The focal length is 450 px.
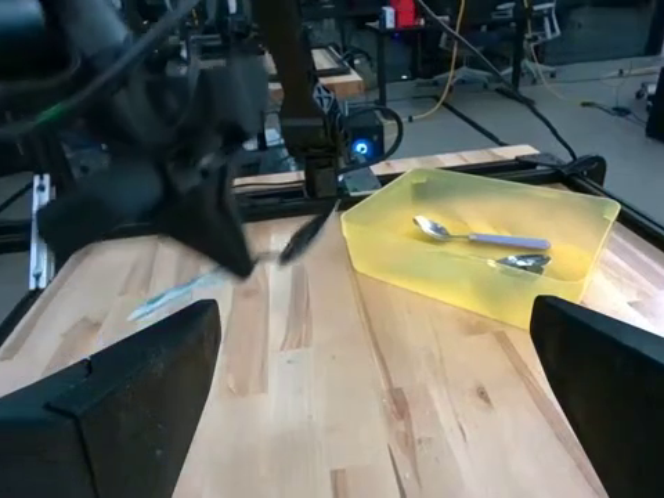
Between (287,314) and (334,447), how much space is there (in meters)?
0.17

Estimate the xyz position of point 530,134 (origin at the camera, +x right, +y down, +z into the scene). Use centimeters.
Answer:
(155.2, -89.2, 347.9)

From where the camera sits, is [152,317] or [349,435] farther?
[152,317]

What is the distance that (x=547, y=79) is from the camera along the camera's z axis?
4.83 metres

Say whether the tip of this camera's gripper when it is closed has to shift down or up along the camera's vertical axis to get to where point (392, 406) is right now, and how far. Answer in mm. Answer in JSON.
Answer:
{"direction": "down", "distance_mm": 105}

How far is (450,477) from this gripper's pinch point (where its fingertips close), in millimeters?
241

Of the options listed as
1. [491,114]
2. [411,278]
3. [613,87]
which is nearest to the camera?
[411,278]

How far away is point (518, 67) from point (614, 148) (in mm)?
1845

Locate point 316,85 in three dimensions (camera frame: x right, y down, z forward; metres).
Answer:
(-0.020, -0.208, 0.574)

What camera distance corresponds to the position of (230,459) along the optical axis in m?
0.33

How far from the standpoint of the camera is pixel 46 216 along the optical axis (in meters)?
0.21

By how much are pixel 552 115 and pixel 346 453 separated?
4263 millimetres

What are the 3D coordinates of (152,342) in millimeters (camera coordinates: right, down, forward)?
(-32, 17, 82)

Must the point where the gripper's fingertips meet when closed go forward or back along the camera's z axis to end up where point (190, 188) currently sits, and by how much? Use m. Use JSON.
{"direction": "forward", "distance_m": 0.152}

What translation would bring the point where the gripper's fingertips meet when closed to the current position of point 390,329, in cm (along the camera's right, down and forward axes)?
(4.3, 5.9, 32.4)

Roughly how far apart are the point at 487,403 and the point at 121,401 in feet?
1.09

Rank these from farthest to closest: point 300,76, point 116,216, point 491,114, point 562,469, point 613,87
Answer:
point 613,87
point 491,114
point 300,76
point 562,469
point 116,216

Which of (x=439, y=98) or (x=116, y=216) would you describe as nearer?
(x=116, y=216)

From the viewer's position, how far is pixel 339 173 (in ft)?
2.19

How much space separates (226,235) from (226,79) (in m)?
0.10

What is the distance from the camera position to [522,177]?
2.218 ft

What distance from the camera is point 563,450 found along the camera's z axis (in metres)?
0.31

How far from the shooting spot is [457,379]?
14.63 inches

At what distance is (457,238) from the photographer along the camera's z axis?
568 millimetres

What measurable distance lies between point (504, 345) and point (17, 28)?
0.40 metres

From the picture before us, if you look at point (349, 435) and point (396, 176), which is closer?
point (349, 435)

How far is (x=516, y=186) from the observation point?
0.54 m
